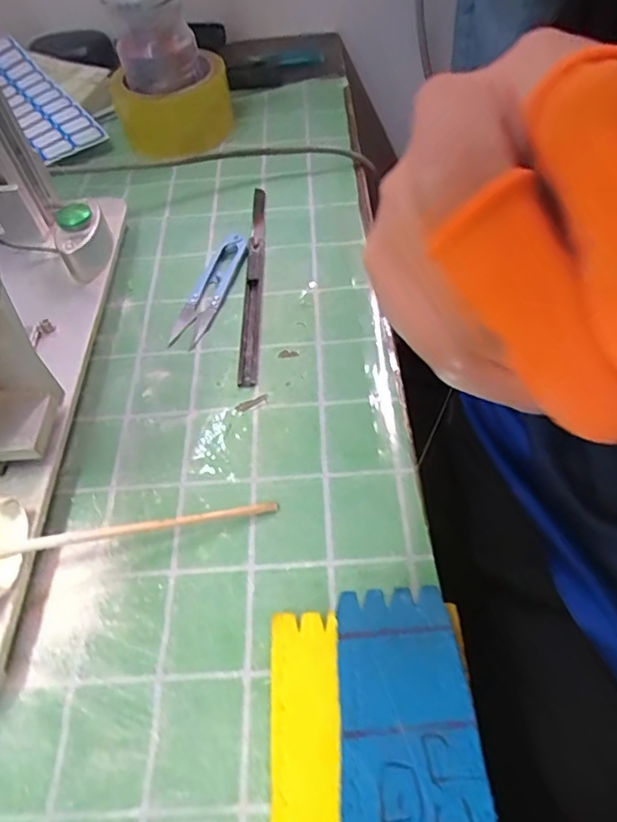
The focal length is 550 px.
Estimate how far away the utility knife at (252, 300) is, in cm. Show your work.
Edges: (258, 187), (247, 388)
True span parallel to the image plane ≈ 14.1 cm
Span in pixels = √((258 − 247)² + (388 − 187)²) = 201 px
Distance from the camera = focal length × true span ÷ span in pixels = 550 × 14.1 ÷ 201 = 38.6 cm
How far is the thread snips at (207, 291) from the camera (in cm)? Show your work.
Edges: (233, 234), (170, 346)
True span parallel to the image plane ≈ 8.9 cm
Span in pixels = √((233 − 170)² + (346 − 234)²) = 129 px
Distance from the camera = focal length × true span ÷ span in pixels = 550 × 8.9 ÷ 129 = 37.9 cm
